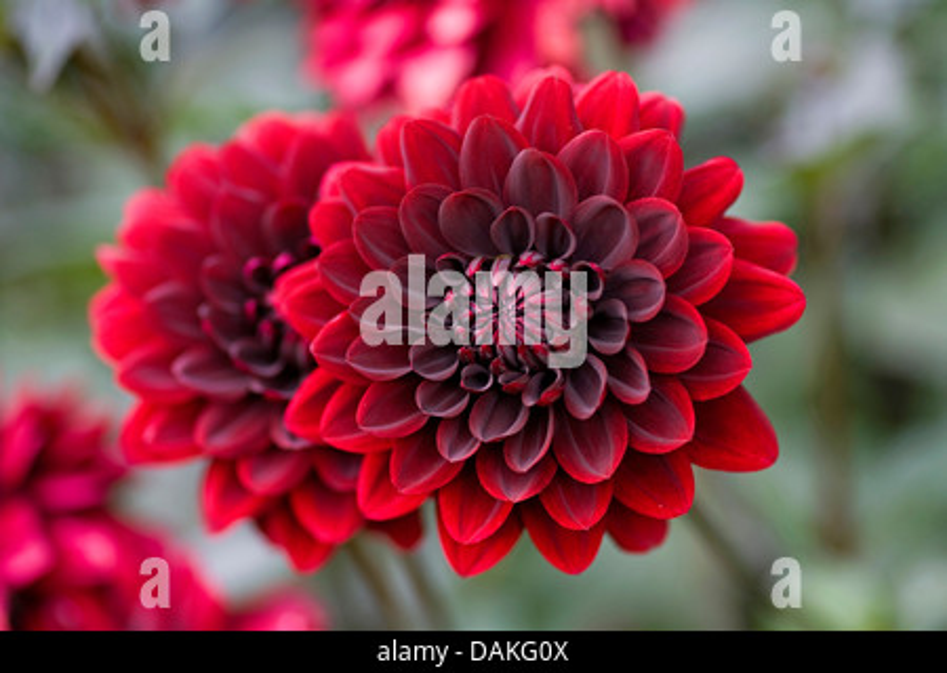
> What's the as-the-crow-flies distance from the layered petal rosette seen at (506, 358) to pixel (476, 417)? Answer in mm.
14mm.
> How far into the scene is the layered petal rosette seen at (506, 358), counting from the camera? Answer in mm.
339mm.
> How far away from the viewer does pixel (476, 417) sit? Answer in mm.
339mm.
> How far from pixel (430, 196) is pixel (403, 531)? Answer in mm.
79mm.
